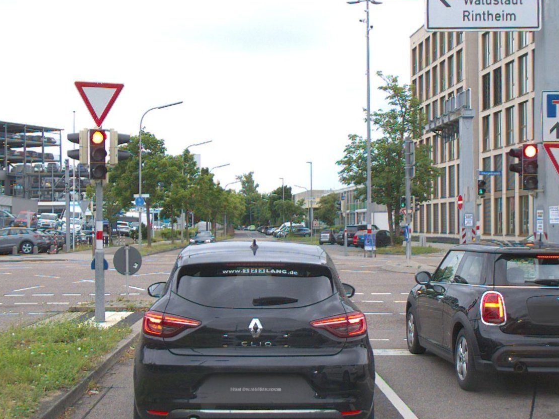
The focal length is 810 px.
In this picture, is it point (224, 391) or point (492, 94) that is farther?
point (492, 94)

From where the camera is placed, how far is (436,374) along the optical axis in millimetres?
8923

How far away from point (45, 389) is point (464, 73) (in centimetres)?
7469

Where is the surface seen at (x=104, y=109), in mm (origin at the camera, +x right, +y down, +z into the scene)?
(-2965, -1620, 13691)

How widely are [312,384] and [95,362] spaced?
4.08 metres

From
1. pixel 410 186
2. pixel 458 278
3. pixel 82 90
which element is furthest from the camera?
pixel 410 186

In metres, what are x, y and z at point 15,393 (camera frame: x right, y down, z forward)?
(-2.27, 1.50, 6.88)

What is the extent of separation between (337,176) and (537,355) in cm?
5159

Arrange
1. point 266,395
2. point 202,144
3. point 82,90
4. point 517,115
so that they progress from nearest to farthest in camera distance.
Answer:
point 266,395
point 82,90
point 517,115
point 202,144

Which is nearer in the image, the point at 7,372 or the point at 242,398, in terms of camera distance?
the point at 242,398

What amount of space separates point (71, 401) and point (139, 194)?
174ft

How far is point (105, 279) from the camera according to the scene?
24.9 m

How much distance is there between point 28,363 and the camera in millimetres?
8188

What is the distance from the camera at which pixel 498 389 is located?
26.0ft

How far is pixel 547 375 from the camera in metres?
8.82

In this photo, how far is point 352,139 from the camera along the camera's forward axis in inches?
2354

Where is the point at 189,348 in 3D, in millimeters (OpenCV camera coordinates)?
(-590, 867, 5280)

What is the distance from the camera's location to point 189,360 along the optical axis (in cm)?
524

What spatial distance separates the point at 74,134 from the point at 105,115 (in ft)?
1.95

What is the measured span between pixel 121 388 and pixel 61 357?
1.15 m

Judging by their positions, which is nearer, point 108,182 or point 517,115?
point 108,182

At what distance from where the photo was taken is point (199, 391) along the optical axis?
17.1 ft

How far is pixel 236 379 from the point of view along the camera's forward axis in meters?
5.28
